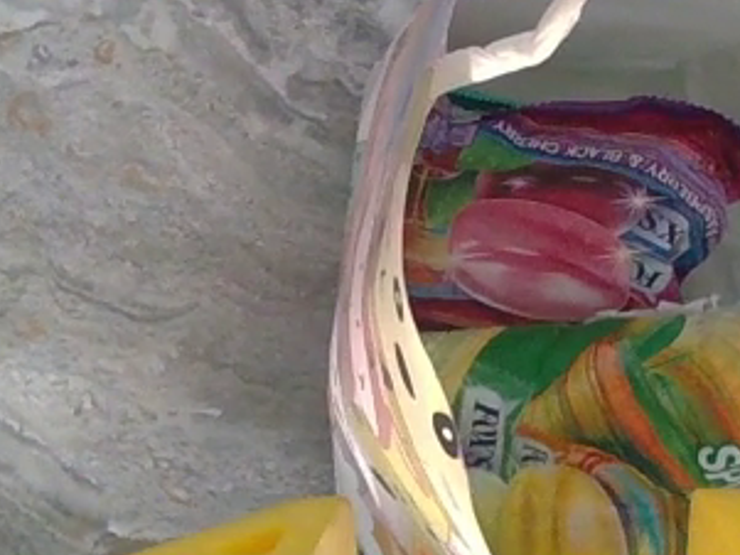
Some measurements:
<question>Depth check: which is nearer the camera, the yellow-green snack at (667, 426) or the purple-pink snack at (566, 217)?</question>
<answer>Of the yellow-green snack at (667, 426) and the purple-pink snack at (566, 217), the camera is closer to the yellow-green snack.</answer>
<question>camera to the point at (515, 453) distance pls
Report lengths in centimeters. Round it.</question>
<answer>Along the camera's viewing axis, the point at (515, 453) is 23 centimeters out.</answer>
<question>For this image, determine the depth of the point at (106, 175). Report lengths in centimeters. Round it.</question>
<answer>The camera is separated from the point at (106, 175) by 36 centimeters.</answer>
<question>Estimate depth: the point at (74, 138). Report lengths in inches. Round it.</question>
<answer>From the lens, the point at (74, 138) is about 14 inches away.</answer>
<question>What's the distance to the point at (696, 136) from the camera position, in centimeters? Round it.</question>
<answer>Along the camera's viewing axis, the point at (696, 136) is 27 centimeters out.</answer>
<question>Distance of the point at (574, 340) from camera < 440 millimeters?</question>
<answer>yes</answer>
